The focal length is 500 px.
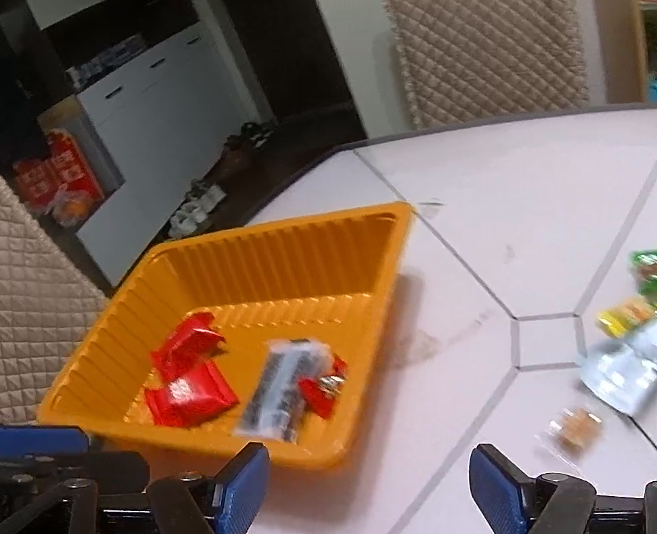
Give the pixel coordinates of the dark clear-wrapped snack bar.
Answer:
(280,389)

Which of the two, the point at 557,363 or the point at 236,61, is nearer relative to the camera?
the point at 557,363

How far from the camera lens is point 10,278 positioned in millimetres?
820

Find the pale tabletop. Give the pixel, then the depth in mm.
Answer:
(540, 189), 447 mm

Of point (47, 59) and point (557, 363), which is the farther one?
point (47, 59)

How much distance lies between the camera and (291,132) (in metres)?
3.10

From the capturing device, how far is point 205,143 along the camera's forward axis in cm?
282.8

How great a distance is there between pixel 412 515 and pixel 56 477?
18.9 centimetres

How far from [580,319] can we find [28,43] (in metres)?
2.40

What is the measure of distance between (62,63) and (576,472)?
2.50 m

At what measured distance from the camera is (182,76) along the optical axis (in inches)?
104.74

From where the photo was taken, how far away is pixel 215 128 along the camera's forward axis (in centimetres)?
292.7

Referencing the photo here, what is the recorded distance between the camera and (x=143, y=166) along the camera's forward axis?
2375 mm

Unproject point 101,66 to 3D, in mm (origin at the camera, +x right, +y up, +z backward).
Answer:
(-1173, 1054, -2276)

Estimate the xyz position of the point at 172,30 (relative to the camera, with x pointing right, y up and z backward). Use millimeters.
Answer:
(-938, 1427, -2686)

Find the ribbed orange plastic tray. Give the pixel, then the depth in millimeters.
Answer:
(263, 270), 441 millimeters

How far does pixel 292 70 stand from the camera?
3.07 meters

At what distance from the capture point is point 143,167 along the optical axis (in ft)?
7.75

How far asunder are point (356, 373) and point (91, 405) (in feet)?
0.83

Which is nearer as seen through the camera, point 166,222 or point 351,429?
point 351,429
